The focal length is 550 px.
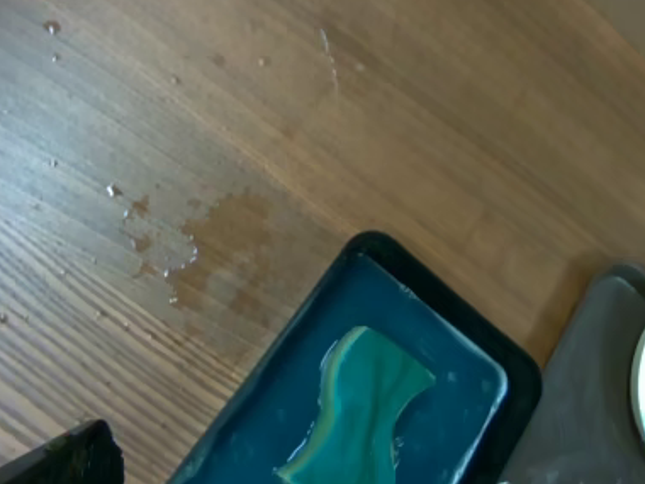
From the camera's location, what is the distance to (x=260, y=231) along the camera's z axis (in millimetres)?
402

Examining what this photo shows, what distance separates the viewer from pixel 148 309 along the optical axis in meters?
0.37

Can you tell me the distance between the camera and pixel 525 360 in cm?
42.9

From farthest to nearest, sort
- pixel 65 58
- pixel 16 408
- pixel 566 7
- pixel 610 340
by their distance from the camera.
pixel 566 7, pixel 610 340, pixel 65 58, pixel 16 408

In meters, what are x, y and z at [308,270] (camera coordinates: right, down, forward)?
(-0.009, 0.021, 0.405)

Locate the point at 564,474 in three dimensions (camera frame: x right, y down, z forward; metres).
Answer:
(0.197, 0.190, 0.422)

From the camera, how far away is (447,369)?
411mm

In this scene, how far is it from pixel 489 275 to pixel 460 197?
0.07m

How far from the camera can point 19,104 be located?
37.8 centimetres

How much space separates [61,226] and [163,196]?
64 millimetres

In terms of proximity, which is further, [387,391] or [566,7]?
[566,7]

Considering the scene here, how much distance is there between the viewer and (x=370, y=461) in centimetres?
37.9

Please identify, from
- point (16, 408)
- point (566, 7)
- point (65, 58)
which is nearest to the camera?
point (16, 408)

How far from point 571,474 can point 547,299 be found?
0.14 meters

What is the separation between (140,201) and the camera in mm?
385

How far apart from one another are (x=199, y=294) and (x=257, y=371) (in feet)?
0.21

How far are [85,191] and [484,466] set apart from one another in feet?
1.10

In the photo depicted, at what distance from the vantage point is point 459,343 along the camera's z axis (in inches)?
16.46

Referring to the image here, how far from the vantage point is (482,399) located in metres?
0.41

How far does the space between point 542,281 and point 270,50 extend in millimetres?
294

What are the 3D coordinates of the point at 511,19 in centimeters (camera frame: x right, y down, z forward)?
(18.3, -21.5, 51.5)

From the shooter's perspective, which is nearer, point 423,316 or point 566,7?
point 423,316

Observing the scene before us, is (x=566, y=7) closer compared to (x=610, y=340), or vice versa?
(x=610, y=340)
